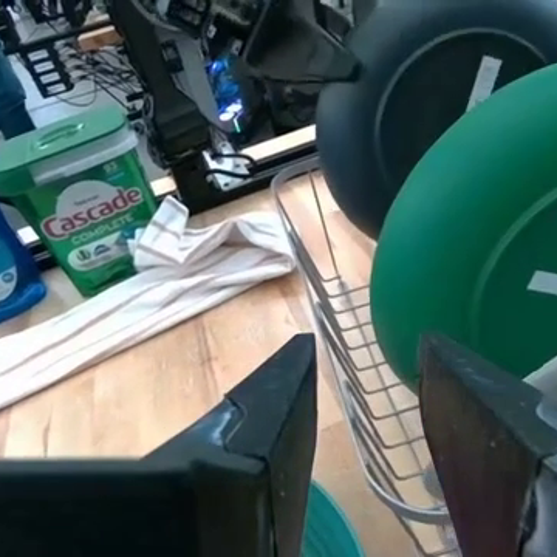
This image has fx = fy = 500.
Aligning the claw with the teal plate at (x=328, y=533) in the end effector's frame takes 0.5cm left and 21.2cm down.
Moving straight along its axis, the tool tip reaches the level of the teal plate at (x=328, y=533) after 15.3cm.
